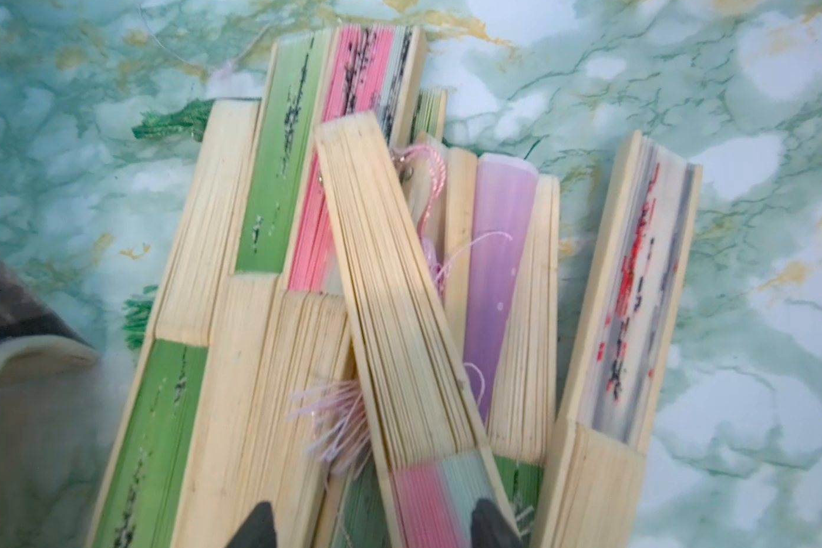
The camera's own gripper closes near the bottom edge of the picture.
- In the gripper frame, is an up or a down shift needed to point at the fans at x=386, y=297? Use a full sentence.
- For pointing at the fans at x=386, y=297, the required vertical shift in the gripper's frame is up.
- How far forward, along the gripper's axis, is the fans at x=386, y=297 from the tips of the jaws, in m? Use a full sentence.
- Along the tool axis, the fans at x=386, y=297 sits beyond the tool tip by 0.054 m.
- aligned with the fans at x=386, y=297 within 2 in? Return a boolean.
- True
